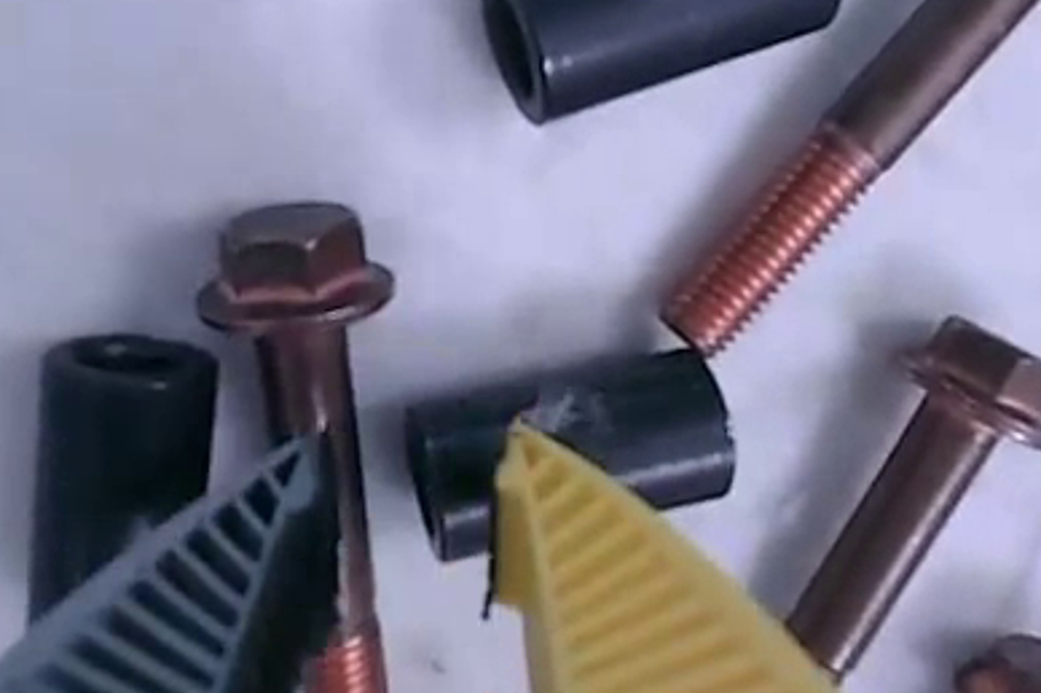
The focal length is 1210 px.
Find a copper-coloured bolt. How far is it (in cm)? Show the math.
Location: (994, 393)
Opposite edges: (795, 604), (1024, 351)
Apparent span = √((1024 - 795)² + (604 - 351)²) = 341 px
True span ≈ 4.2 cm
Distance from the camera = focal length · true span / apparent span = 1210 · 4.2 / 341 = 14.9 cm
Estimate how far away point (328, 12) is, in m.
0.134
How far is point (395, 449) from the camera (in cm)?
14.4
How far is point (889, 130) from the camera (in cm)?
13.9
